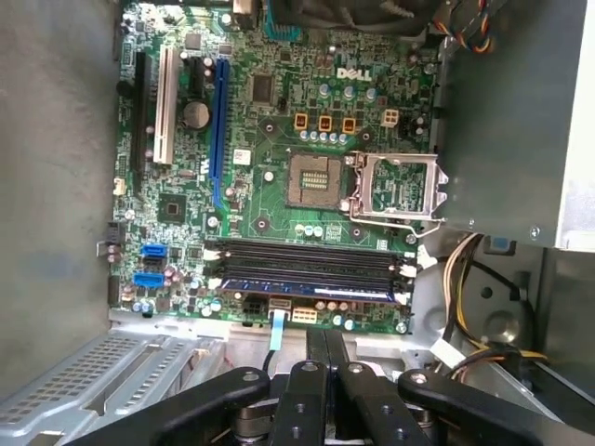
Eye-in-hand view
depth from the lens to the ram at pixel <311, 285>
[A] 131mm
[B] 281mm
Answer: B
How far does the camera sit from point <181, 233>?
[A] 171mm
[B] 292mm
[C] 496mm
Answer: B
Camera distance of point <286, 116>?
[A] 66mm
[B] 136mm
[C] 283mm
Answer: C
